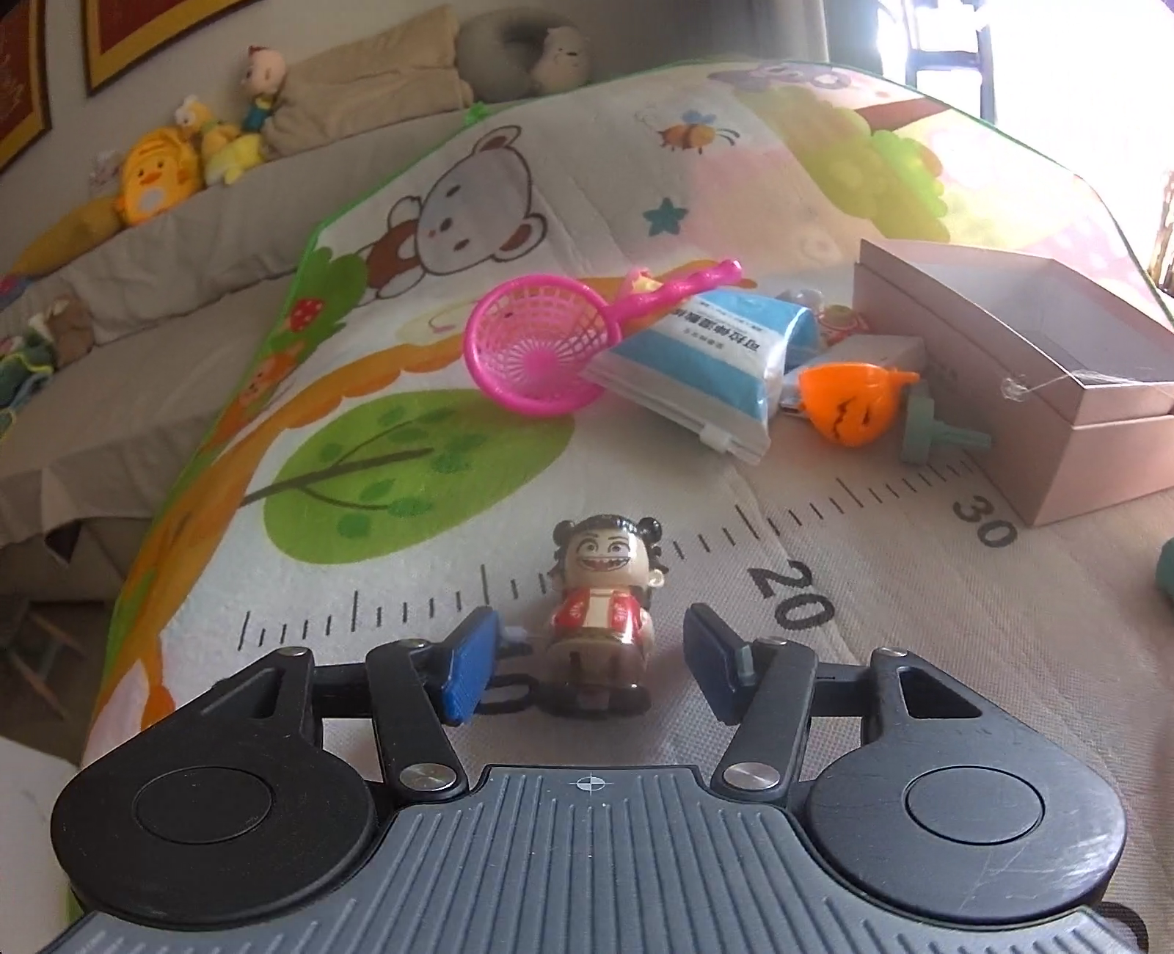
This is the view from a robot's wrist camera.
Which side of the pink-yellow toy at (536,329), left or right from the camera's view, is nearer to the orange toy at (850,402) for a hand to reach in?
right

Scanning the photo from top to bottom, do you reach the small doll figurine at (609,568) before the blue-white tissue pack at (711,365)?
no

